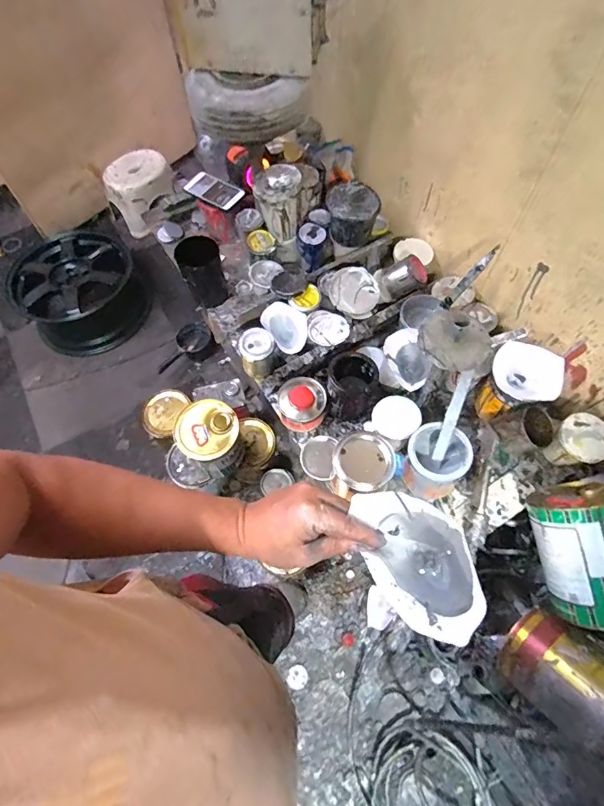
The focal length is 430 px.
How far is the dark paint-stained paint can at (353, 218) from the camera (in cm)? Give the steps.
Edges: (353, 180), (353, 248)
Real size ≈ 15.9 cm
Size in pixels = 248 - 180 = 68 px
Distance = focal length · real size / size in pixels = 430 · 15.9 / 68 = 100.5 cm
